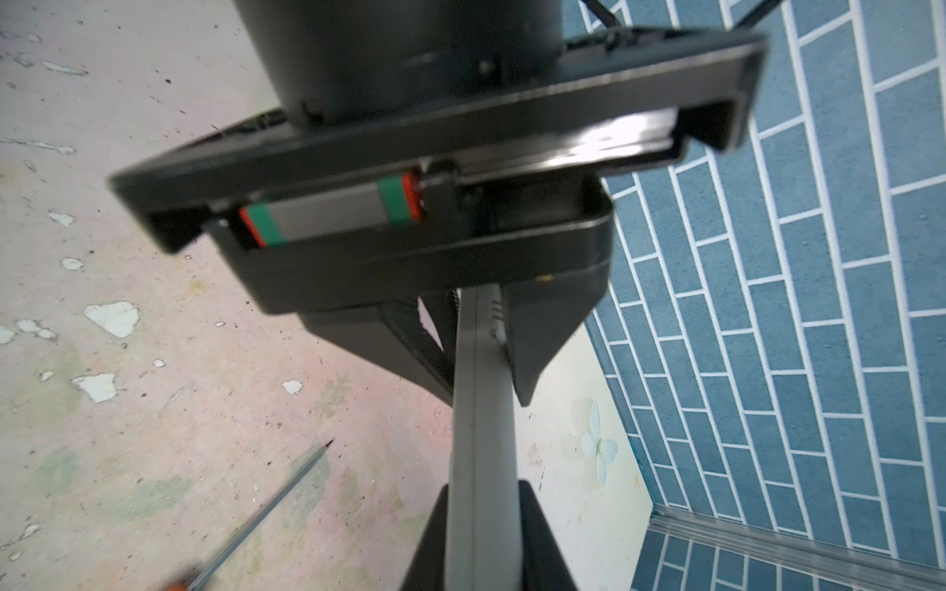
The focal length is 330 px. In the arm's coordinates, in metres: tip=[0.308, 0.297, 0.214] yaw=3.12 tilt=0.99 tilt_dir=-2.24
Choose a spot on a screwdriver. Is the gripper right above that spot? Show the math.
Screwdriver: at (251, 526)
Going straight down, the gripper lands at: (285, 444)
Offset right in the picture ~ -0.013 m
Offset up in the picture ~ -0.045 m
Picture right, in the arm's axes = (cos(yaw), sin(yaw)) = (cos(3.12), sin(3.12)) = (-1.000, 0.022)
Picture up, in the arm's axes = (-sin(yaw), cos(yaw)) = (-0.022, -1.000)
Move = offset right * picture right + offset up * picture up = -0.013 * (-1.000, 0.022) + (-0.045) * (-0.022, -1.000) = (0.014, 0.045) m
Goal = tip + move = (0.308, 0.297) + (0.014, 0.045) = (0.322, 0.342) m
Length of the move = sqrt(0.014**2 + 0.045**2) = 0.047 m
Lined up (within 0.02 m)? 0.047 >= 0.02, so no
